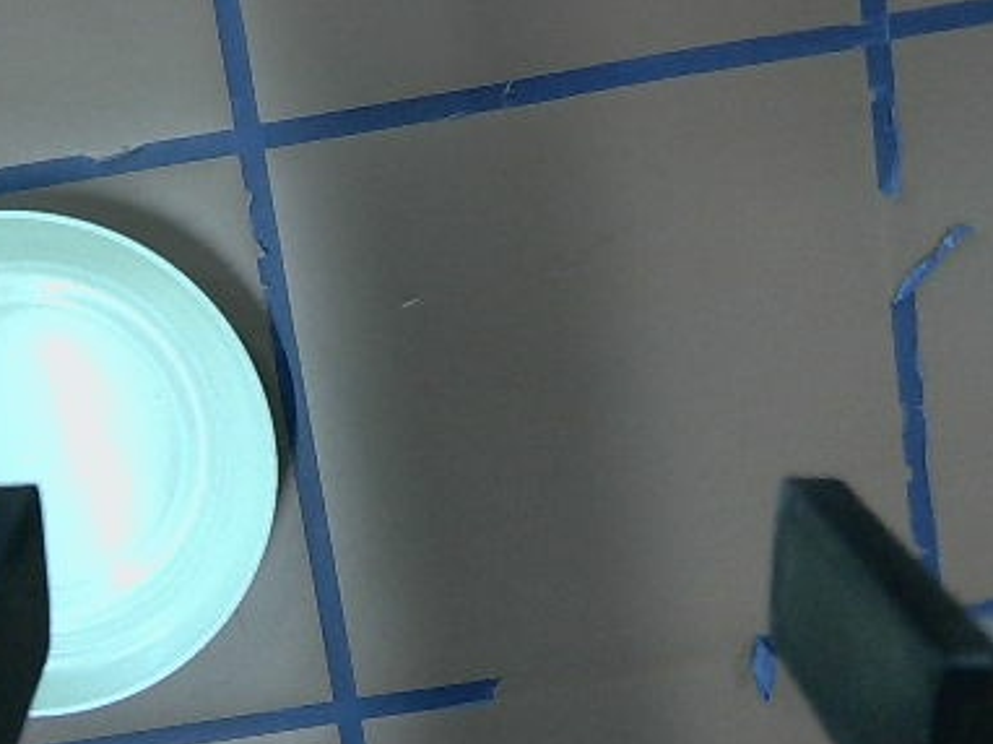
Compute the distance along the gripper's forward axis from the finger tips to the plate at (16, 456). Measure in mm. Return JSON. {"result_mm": 300}
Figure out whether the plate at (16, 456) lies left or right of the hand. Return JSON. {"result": "left"}
